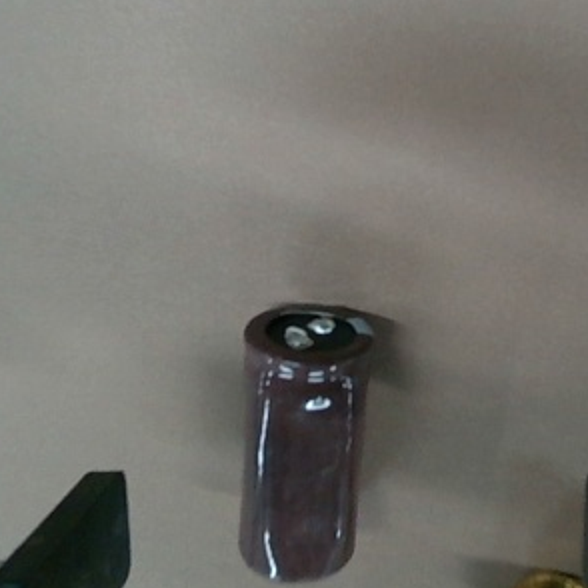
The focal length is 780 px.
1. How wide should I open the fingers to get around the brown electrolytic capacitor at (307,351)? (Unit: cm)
2.6 centimeters, roughly.
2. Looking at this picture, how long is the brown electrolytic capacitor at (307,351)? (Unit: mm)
Around 65 millimeters long.
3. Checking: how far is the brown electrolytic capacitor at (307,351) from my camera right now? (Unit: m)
The camera is 0.174 meters from the brown electrolytic capacitor at (307,351).
